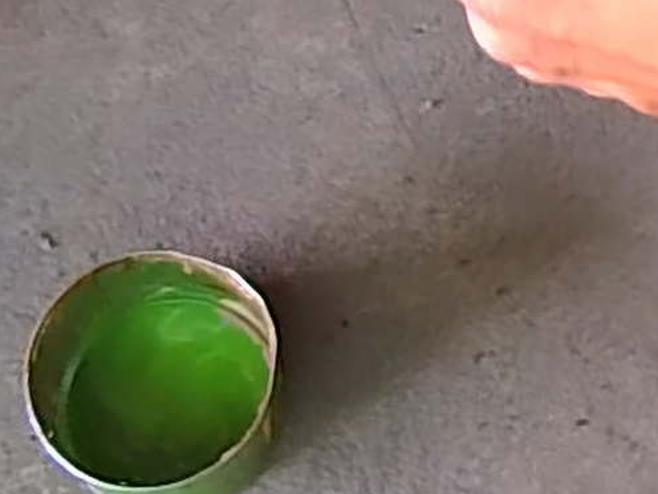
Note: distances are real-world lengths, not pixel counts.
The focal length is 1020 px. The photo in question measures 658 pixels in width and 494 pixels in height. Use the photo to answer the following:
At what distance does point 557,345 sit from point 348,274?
0.351 ft

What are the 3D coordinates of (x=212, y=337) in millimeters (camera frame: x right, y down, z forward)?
(-56, 44, 498)

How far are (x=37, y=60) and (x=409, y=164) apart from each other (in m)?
0.212

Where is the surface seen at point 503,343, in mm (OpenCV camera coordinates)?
(83, 46, 484)

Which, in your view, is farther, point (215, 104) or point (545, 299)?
point (215, 104)

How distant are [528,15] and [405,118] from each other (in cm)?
30.6

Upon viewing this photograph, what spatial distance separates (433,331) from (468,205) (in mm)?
71

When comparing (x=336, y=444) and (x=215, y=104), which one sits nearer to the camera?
(x=336, y=444)

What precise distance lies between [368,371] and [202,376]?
0.079m

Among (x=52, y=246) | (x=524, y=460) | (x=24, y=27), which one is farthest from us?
(x=24, y=27)

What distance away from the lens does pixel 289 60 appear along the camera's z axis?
0.552 meters

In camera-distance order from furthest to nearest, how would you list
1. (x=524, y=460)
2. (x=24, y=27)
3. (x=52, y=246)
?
1. (x=24, y=27)
2. (x=52, y=246)
3. (x=524, y=460)

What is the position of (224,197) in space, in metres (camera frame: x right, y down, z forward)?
(-0.053, -0.025, 0.522)

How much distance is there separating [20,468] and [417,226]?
8.58 inches

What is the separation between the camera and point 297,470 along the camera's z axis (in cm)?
46.4

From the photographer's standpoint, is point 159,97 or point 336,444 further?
point 159,97

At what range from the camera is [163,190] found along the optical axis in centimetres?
52.4

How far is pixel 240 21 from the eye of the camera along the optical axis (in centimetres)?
56.6

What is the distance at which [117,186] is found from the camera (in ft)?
1.726

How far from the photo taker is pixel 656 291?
1.624 ft

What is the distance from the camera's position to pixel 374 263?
19.87 inches

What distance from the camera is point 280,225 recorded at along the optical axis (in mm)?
514

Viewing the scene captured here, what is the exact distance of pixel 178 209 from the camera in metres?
0.519
